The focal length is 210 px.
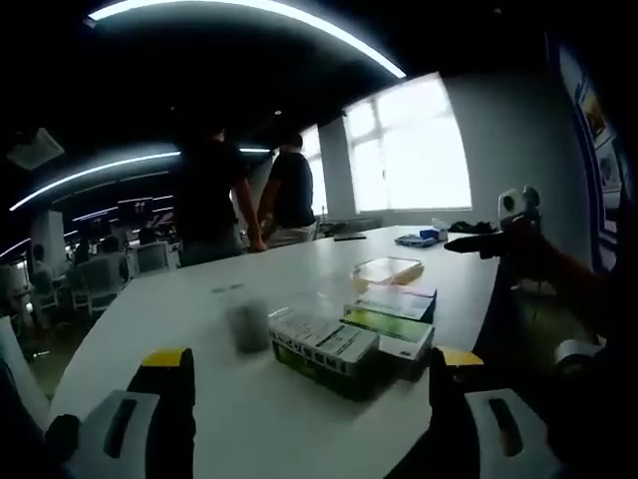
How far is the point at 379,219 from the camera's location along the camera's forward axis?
9.555 ft

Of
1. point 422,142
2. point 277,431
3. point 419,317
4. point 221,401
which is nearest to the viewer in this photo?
point 277,431

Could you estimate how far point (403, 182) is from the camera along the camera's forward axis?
249.3 centimetres

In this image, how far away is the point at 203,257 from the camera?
1163 millimetres

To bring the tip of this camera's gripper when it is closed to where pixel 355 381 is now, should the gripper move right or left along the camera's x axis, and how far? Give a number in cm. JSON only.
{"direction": "right", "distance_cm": 3.8}

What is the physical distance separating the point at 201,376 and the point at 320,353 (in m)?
0.166

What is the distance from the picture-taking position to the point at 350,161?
3075mm

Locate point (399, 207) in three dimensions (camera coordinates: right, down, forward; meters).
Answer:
(1.104, -0.601, 2.627)

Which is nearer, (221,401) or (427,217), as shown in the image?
(221,401)

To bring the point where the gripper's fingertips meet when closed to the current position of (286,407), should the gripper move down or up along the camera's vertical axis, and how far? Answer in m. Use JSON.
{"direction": "down", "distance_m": 0.102}

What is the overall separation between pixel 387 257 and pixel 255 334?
508 mm

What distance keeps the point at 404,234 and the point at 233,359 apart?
1319 mm

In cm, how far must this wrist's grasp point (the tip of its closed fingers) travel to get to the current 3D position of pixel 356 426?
10.8

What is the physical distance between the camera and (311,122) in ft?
11.554

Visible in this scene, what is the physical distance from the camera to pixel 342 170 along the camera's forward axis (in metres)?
3.255

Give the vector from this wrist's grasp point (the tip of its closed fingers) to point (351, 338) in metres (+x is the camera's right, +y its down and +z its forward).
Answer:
(0.037, 0.035, 0.071)

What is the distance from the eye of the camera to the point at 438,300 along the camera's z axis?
13.63 inches

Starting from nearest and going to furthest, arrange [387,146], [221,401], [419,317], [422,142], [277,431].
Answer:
[277,431] → [221,401] → [419,317] → [422,142] → [387,146]

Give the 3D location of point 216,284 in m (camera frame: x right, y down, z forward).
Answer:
(-0.327, 0.107, 0.634)

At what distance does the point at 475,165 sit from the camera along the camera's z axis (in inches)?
65.74

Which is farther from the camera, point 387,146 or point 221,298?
point 387,146

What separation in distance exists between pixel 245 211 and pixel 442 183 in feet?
7.087

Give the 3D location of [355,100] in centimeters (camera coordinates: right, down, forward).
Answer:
(61.4, -239.3, 266.5)

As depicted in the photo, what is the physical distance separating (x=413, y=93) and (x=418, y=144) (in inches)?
29.51

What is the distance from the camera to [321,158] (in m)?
3.591

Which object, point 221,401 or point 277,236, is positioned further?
point 277,236

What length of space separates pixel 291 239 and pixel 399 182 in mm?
1772
